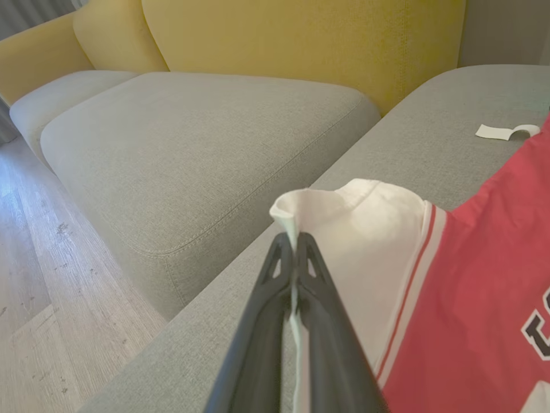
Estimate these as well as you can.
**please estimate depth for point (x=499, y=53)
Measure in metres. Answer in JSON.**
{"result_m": 0.655}

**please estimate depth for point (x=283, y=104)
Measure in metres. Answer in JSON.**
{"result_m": 0.571}

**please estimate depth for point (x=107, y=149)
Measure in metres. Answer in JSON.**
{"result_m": 0.643}

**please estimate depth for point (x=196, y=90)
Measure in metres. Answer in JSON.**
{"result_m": 0.802}

